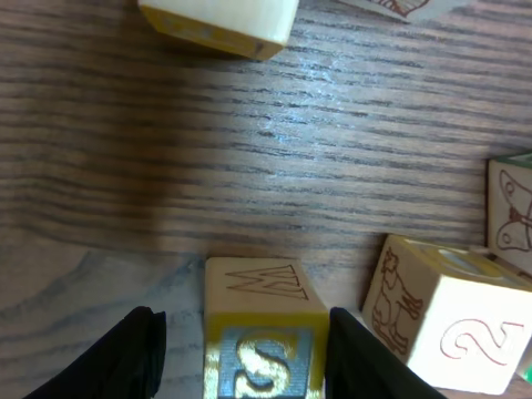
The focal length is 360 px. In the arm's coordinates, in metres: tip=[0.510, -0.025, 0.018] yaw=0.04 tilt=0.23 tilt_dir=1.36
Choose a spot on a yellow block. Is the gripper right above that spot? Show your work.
Yellow block: at (257, 290)
Going straight down, the gripper lands at: (227, 327)
Error right in the image ≈ 0.007 m
Error up in the image ≈ 0.010 m
Image right, in the arm's axes = (cos(yaw), sin(yaw)) = (cos(0.04), sin(0.04)) = (0.999, 0.040)
Image up, in the arm's axes = (-sin(yaw), cos(yaw)) = (-0.040, 0.999)
Move = error right * image right + error up * image up = 0.007 * (0.999, 0.040) + 0.010 * (-0.040, 0.999) = (0.007, 0.010) m
New position = tip + move = (0.510, -0.025) + (0.007, 0.010) = (0.517, -0.015) m
Length of the move = sqrt(0.007^2 + 0.010^2) = 0.012 m
Lined up (within 0.02 m)? 0.012 < 0.02, so yes
